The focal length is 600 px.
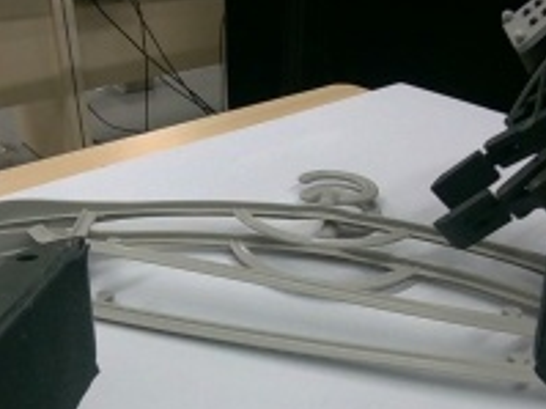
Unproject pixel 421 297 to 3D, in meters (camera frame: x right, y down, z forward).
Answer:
(0.090, 0.057, 0.360)

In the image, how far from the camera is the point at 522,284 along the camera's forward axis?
375mm

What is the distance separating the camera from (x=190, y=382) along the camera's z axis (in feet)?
0.962

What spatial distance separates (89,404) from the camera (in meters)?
0.279

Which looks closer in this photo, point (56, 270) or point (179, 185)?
point (56, 270)

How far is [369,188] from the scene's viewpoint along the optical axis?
46.5 centimetres

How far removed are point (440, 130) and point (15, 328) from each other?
0.579m

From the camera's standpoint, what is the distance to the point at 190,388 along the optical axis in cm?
29.0

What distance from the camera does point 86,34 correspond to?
1.717 meters

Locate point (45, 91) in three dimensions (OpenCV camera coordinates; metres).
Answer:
(-0.646, -0.318, 1.696)

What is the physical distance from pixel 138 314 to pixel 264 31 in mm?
1375

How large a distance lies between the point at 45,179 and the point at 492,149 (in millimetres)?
372

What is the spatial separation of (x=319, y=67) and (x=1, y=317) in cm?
156.9

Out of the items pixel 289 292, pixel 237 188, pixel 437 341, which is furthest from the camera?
pixel 237 188

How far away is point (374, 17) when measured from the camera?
1388mm

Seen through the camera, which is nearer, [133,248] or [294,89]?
[133,248]

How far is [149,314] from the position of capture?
331 mm
